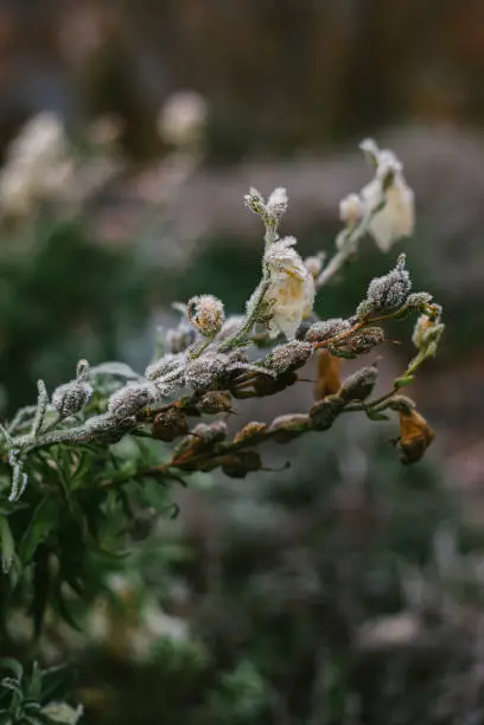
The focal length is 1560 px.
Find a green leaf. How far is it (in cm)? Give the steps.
Position in the image: (39, 526)
Edges: (23, 563), (55, 496)
Span in pixels = √((55 - 23)² + (563 - 496)²) = 74 px
Physical span ≈ 1.9 cm
Distance = focal length · physical span / span in pixels = 1560 · 1.9 / 74 = 40.1 cm
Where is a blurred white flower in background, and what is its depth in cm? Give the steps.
Position in the image: (388, 198)
Edges: (374, 141), (389, 249)
Span in pixels = √((389 - 374)² + (249 - 141)²) = 109 px
Physical span ≈ 3.3 cm
Distance = focal length · physical span / span in pixels = 1560 · 3.3 / 109 = 47.2 cm
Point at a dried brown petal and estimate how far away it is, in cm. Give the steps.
Position in the image: (414, 436)
Edges: (413, 462), (414, 410)
Span in pixels = √((414 - 413)² + (462 - 410)²) = 52 px
Physical span ≈ 1.4 cm
Distance = focal length · physical span / span in pixels = 1560 · 1.4 / 52 = 42.0 cm
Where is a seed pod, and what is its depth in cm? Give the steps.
Position in the image: (388, 290)
Edges: (367, 313), (406, 269)
Span in pixels = √((406 - 367)² + (313 - 269)²) = 59 px
Physical span ≈ 1.4 cm
Distance = focal length · physical span / span in pixels = 1560 · 1.4 / 59 = 37.0 cm
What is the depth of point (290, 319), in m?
0.380
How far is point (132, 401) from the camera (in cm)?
36.9
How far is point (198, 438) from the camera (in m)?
0.406
